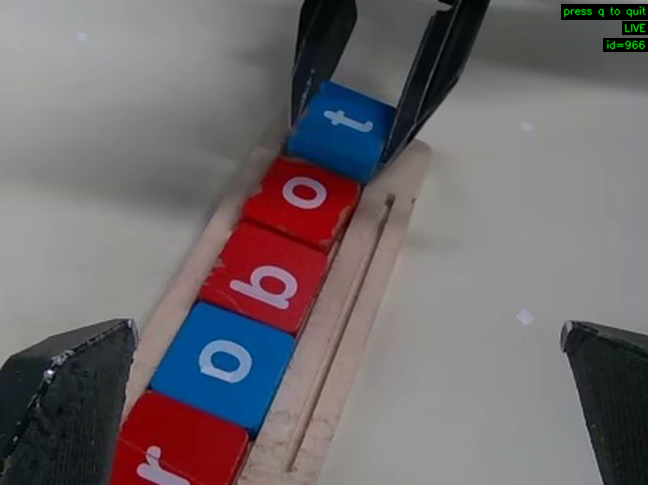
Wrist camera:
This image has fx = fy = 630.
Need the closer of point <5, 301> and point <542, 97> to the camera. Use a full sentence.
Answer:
In this photo, of point <5, 301> and point <542, 97>, the one closer to the camera is point <5, 301>.
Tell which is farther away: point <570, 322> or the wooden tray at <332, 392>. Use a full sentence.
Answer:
For point <570, 322> versus the wooden tray at <332, 392>, the deeper object is the wooden tray at <332, 392>.
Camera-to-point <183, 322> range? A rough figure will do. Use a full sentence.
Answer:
The depth at point <183, 322> is 0.17 metres.
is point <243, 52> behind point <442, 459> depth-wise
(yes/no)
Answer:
Yes
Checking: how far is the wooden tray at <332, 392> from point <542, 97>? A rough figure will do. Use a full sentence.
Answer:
The 3D distance between the wooden tray at <332, 392> and point <542, 97> comes to 0.16 metres.
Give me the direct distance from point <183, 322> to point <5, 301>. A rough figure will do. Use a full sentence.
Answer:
The Euclidean distance from point <183, 322> to point <5, 301> measures 0.05 metres.
